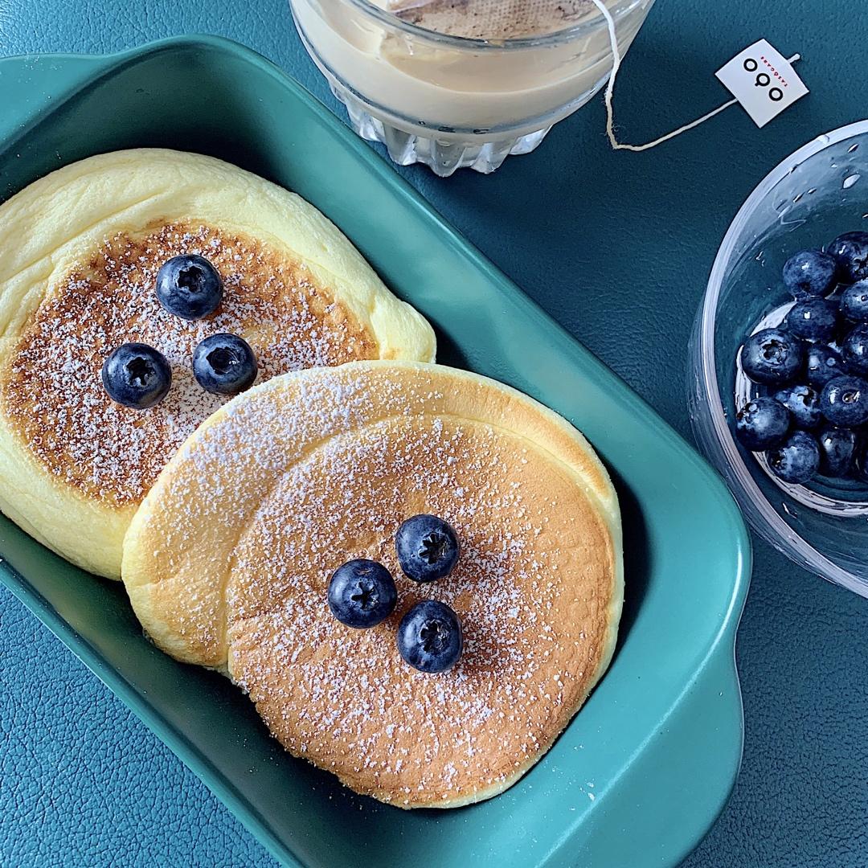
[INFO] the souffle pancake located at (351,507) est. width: 11.6 cm
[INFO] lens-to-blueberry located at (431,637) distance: 31.6 cm
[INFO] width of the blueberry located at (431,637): 1.7 cm
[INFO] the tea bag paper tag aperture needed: 2.1 cm
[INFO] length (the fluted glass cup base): 4.9 cm
